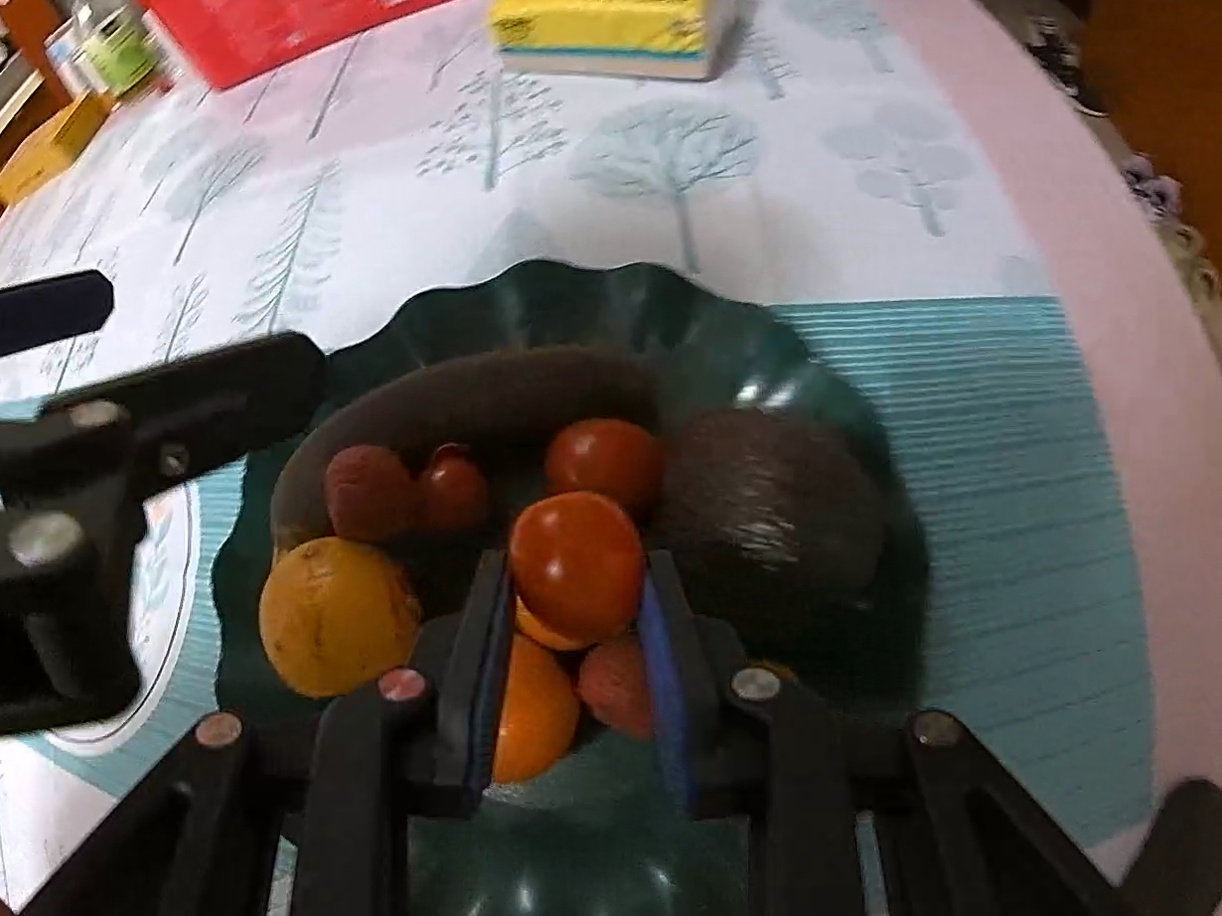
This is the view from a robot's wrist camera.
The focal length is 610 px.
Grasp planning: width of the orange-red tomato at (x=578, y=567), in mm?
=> around 24mm
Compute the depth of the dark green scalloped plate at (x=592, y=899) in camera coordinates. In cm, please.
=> around 13.2cm
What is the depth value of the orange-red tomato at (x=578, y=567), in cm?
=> around 10.4cm
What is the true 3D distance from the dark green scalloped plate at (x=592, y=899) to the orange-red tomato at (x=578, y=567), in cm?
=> around 11.6cm
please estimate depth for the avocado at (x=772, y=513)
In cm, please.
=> around 14.1cm
